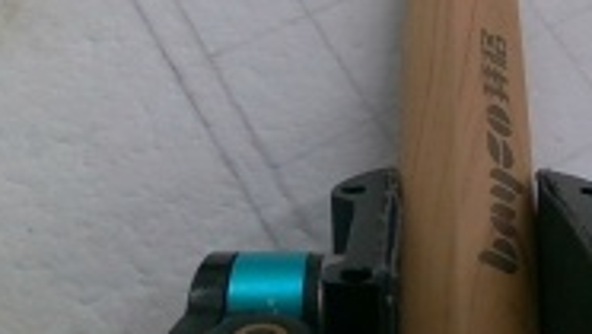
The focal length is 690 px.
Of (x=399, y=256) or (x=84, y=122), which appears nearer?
(x=399, y=256)

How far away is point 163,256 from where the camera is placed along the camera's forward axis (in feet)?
0.376

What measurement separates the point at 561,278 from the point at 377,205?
0.080ft

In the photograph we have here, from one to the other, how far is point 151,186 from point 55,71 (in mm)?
28

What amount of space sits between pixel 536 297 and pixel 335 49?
63 mm

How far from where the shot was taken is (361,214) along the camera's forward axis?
3.32 inches

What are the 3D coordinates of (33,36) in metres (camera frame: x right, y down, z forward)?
(-0.045, -0.023, 0.130)

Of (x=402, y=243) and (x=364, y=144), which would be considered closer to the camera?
(x=402, y=243)

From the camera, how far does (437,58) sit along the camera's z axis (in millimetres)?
97

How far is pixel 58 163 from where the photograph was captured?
12.1 cm

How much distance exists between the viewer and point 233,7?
132 mm

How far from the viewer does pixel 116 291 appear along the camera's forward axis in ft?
0.370

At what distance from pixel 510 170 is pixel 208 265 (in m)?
0.041

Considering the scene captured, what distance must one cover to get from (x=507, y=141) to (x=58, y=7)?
0.085 m

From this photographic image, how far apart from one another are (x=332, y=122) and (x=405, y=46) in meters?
0.024

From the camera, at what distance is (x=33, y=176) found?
0.395 ft

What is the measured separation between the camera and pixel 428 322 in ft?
0.268

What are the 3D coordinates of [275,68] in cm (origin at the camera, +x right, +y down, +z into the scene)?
(-0.3, -1.8, 12.7)

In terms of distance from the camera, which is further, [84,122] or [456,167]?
[84,122]

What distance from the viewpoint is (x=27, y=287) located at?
0.113 meters

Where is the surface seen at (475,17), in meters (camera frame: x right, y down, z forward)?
(0.027, -0.022, 0.100)
